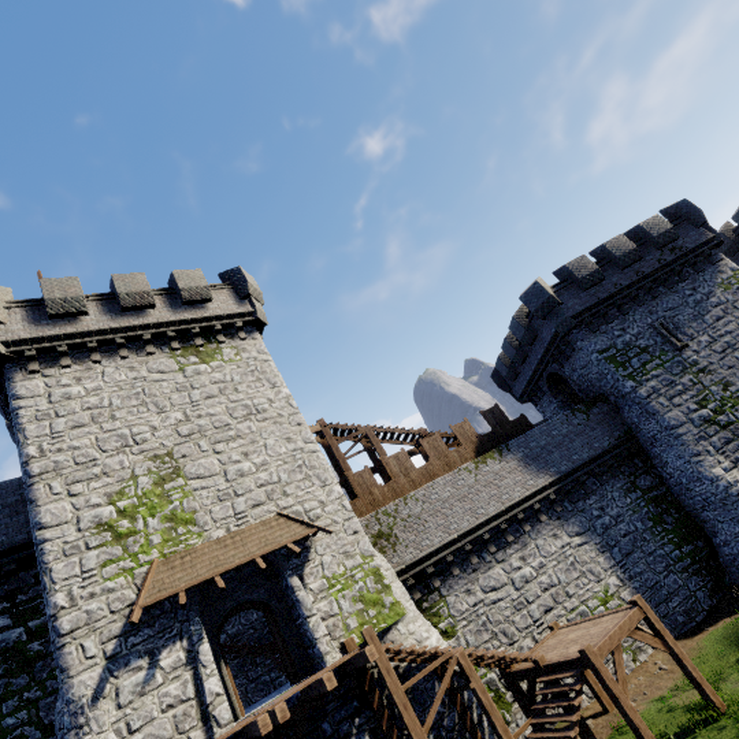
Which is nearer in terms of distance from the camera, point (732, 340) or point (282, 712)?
point (282, 712)

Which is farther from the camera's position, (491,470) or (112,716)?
(491,470)

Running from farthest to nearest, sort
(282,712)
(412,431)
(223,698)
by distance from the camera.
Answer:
(412,431) → (223,698) → (282,712)

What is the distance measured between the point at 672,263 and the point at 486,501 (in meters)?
17.1

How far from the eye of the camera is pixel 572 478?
840 inches

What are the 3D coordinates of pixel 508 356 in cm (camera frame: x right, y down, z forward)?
(927, -76, 3011)

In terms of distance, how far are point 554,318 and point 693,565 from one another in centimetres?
1321

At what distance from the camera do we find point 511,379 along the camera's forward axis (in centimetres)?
3191

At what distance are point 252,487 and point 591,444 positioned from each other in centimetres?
1691

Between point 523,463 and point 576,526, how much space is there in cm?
358

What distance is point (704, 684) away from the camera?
41.5ft

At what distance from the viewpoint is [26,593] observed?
13.5 metres

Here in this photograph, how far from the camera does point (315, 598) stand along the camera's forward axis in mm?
13972

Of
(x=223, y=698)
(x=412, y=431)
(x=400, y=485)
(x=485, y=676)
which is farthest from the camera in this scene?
(x=412, y=431)

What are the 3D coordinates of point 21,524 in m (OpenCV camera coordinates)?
(-12.03, 5.39, 14.27)

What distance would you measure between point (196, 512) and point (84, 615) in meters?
4.03

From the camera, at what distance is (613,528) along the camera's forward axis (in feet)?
67.7

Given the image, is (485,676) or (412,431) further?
(412,431)

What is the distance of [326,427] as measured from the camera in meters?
22.4

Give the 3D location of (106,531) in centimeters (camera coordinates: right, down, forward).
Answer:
(-818, 506, 1295)

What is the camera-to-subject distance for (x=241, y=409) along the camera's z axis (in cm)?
1757

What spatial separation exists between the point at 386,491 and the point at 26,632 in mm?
13922

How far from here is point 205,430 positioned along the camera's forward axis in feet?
53.8
